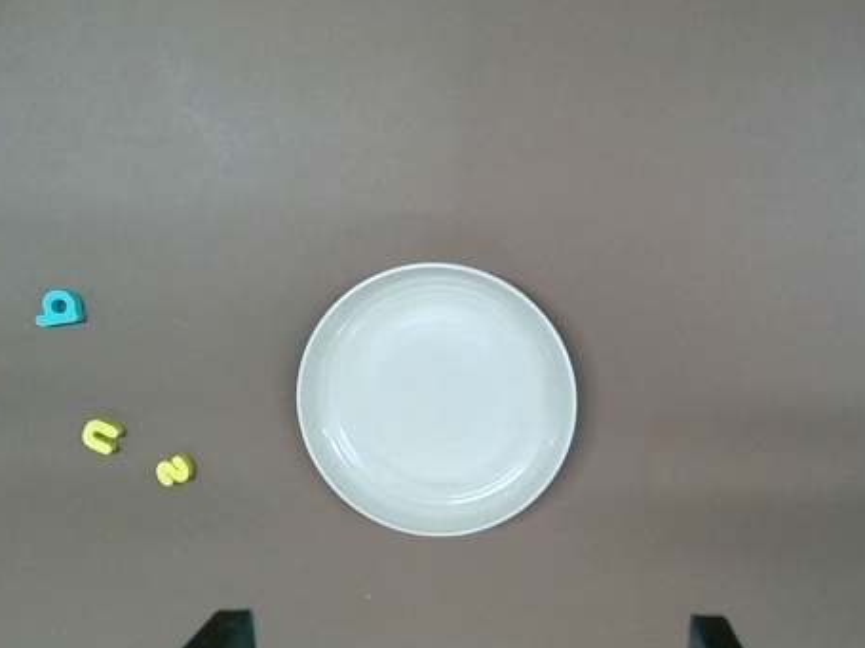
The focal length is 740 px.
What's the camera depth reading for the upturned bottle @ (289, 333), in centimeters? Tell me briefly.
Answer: I can't answer that: there isn't an upturned bottle in the photo.
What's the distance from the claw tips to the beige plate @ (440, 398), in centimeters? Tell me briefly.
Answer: Around 38.2 cm, I'd say.
